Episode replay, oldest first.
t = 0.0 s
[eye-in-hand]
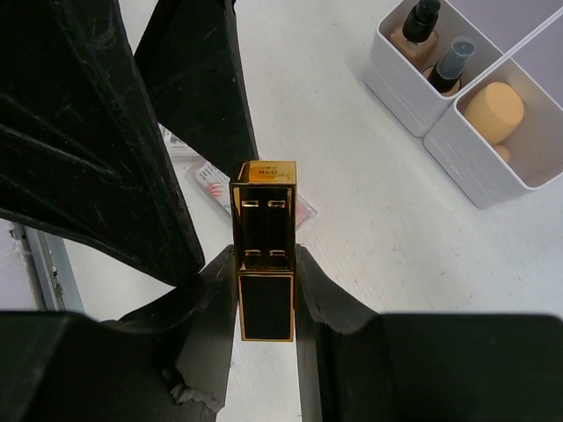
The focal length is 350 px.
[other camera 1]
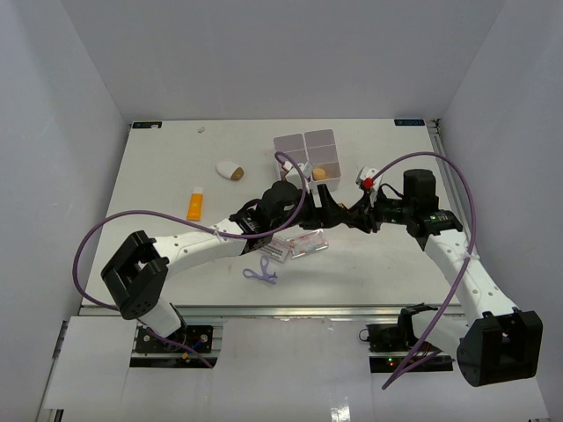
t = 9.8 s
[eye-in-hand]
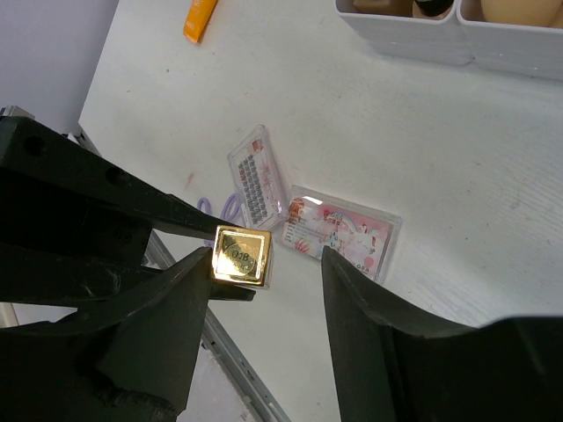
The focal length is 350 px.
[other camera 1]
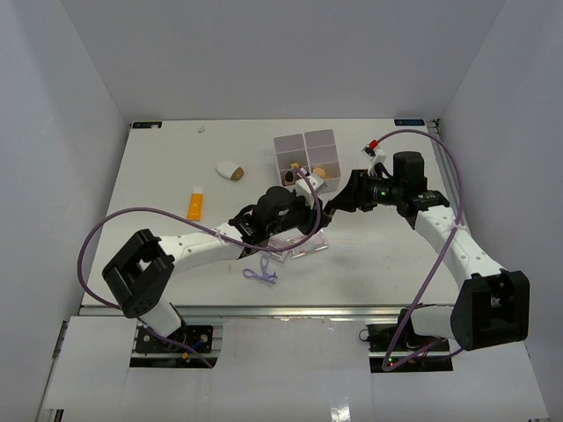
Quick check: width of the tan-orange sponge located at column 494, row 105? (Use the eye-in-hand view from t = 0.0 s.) It measures about 0.040 m.
